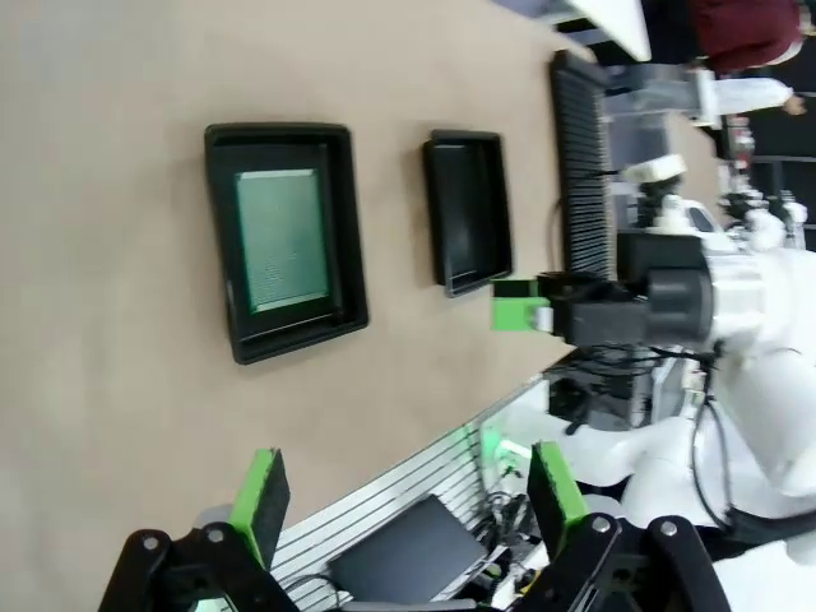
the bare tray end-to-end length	197 mm.
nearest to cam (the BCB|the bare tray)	The BCB.
